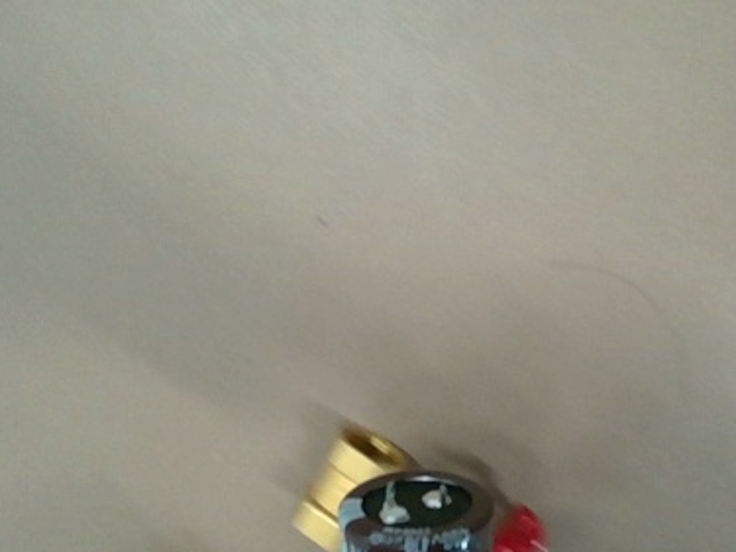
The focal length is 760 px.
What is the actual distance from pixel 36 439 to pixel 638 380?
20.8 cm

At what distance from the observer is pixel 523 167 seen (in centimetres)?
24.0

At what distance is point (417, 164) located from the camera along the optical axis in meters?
0.245

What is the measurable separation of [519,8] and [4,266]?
18.7cm

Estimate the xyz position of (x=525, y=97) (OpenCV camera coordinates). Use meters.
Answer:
(0.049, -0.055, 0.239)

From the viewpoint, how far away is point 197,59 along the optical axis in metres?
0.253

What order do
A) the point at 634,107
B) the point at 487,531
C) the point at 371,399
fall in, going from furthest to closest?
the point at 371,399 → the point at 634,107 → the point at 487,531

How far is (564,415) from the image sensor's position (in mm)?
245

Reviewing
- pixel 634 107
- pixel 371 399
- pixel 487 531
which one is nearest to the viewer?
pixel 487 531

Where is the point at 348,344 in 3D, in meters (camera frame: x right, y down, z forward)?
(-0.006, 0.023, 0.254)

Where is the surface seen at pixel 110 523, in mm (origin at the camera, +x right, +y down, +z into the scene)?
(-91, 88, 274)

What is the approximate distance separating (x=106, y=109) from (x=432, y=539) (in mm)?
187

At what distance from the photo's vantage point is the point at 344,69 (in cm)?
24.6

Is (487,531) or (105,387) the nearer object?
(487,531)

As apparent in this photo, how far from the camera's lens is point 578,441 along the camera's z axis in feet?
0.805

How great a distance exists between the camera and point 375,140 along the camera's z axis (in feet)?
0.809

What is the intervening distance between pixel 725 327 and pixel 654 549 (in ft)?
0.263

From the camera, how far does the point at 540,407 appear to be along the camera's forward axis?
24.7cm

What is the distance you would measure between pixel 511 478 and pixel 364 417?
0.178 feet

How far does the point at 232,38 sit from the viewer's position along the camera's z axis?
0.823 feet

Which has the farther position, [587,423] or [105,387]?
[105,387]

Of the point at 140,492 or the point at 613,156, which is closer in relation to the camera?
the point at 613,156

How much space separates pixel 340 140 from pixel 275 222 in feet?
0.110
